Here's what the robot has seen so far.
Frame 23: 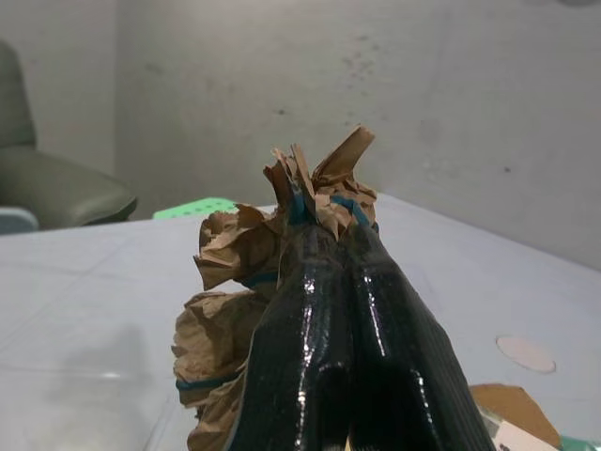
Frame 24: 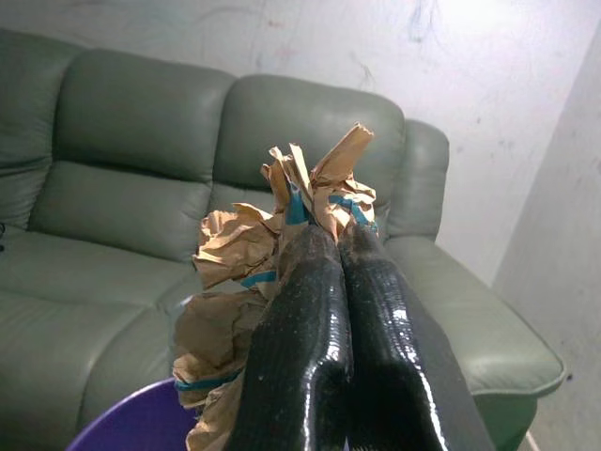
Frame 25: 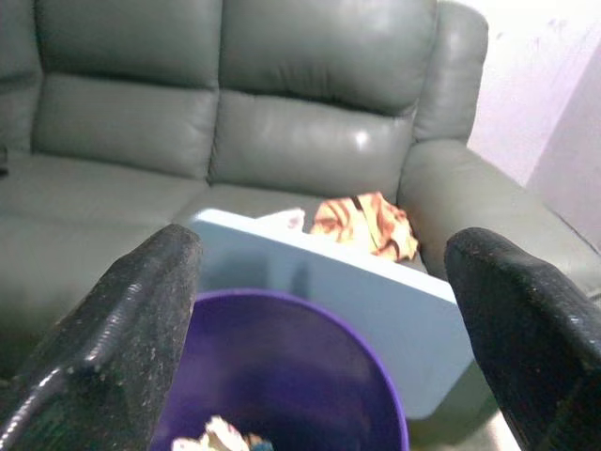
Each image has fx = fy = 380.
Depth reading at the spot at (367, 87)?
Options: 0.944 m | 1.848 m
0.944 m

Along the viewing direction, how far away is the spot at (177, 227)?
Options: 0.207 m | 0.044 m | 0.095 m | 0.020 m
0.095 m

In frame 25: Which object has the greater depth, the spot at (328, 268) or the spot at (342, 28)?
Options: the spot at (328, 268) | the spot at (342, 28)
the spot at (342, 28)

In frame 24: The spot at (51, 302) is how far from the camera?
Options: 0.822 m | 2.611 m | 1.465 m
0.822 m

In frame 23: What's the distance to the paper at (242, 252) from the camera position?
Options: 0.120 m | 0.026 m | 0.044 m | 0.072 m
0.120 m

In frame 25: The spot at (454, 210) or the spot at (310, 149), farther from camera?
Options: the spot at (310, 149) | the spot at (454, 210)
the spot at (310, 149)

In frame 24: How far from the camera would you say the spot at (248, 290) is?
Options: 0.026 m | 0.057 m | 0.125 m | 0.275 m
0.125 m

